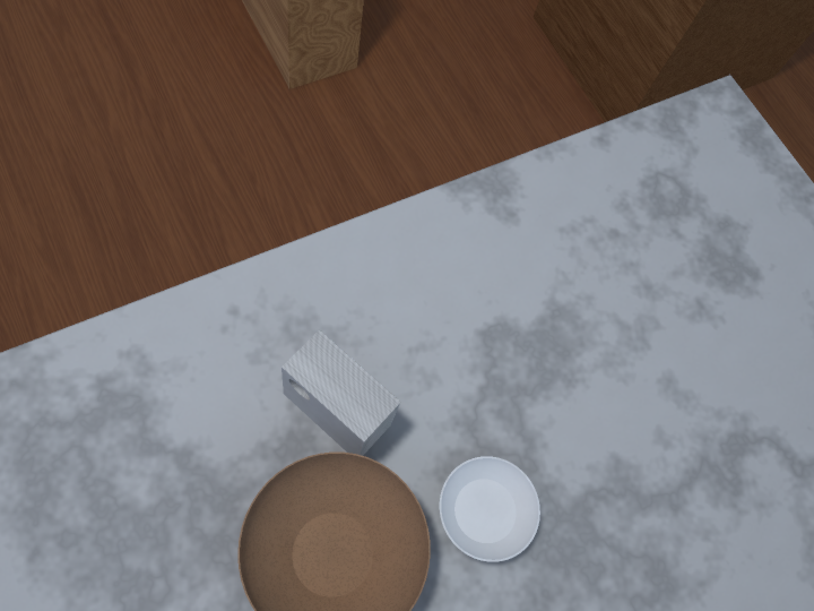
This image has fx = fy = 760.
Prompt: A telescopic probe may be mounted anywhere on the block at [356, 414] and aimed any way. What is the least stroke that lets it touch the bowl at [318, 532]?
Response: 0.7 centimeters

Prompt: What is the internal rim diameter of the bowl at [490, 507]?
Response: 8.2 centimeters

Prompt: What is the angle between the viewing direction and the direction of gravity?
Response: 24°

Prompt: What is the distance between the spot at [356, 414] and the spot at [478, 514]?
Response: 14.5 centimeters

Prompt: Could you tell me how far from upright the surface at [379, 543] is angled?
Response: 48°

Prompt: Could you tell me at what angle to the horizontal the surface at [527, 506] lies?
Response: 48°

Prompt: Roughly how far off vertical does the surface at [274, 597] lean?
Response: 37°

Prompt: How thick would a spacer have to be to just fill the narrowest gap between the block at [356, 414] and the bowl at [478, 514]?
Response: 6.6 centimeters

